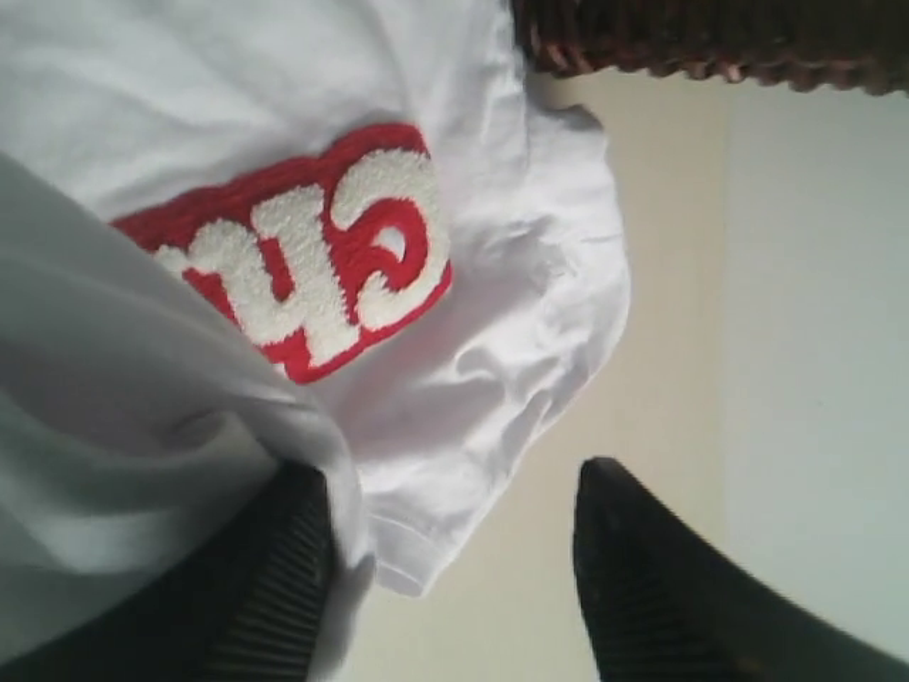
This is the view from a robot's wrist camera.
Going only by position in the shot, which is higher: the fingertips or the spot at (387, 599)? In the shot, the fingertips appear higher than the spot at (387, 599).
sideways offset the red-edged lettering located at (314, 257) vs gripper Around 0.049 metres to the left.
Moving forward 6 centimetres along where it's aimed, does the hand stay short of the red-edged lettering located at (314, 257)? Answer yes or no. Yes
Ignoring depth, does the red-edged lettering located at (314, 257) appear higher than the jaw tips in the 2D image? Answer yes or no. Yes.
